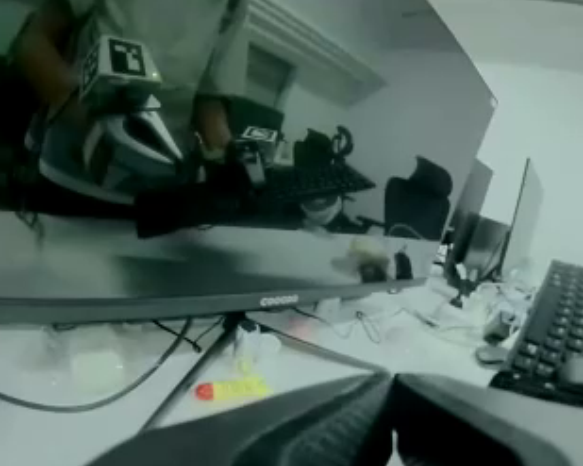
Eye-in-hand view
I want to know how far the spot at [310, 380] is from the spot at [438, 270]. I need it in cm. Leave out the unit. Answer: 77.1
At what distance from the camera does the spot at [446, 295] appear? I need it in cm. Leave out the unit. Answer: 72.2
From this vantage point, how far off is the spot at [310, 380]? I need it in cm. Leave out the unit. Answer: 33.9
